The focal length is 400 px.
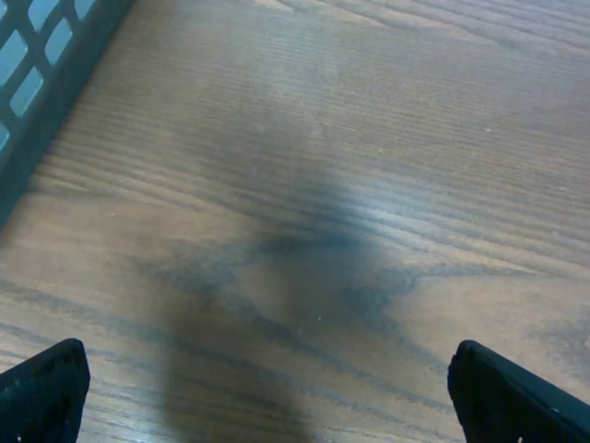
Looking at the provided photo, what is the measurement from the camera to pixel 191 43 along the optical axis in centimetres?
28.4

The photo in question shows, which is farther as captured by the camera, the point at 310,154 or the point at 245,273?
the point at 310,154

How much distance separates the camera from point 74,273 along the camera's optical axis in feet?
0.697

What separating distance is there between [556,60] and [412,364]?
0.851ft

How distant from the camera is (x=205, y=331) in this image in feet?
0.688

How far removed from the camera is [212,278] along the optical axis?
8.69 inches

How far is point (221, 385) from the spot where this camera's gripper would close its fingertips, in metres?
0.121

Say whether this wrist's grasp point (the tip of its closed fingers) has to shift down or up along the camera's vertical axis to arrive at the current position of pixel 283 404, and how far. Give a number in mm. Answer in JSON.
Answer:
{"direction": "down", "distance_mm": 58}

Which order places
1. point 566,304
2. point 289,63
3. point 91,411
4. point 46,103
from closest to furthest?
point 91,411 < point 46,103 < point 566,304 < point 289,63

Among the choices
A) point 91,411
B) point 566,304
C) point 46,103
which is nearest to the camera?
point 91,411

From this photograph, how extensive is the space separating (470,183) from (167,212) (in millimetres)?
191

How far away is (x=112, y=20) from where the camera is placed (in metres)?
0.269

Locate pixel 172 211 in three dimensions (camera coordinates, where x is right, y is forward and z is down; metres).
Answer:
(-0.073, 0.233, -0.006)

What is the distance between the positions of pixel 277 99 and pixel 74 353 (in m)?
0.220

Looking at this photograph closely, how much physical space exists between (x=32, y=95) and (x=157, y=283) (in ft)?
0.392

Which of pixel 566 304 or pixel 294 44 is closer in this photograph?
pixel 566 304

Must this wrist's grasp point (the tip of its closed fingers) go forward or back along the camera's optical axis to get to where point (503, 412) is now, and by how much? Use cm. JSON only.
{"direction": "back", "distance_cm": 1.8}

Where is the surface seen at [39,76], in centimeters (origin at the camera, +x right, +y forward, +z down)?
(-13.5, 20.0, -7.6)

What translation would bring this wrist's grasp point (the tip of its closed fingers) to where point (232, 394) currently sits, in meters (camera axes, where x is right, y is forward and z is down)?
(-0.024, 0.105, 0.054)

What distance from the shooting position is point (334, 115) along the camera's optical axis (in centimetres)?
27.3

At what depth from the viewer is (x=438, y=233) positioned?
0.812ft

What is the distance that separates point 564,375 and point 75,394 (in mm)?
241

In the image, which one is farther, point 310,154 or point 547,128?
point 547,128

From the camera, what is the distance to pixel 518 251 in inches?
9.79

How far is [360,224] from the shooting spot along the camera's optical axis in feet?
0.799

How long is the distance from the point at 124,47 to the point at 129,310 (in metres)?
0.188

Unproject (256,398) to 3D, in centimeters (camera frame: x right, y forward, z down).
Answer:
(-2.0, 20.0, 8.9)
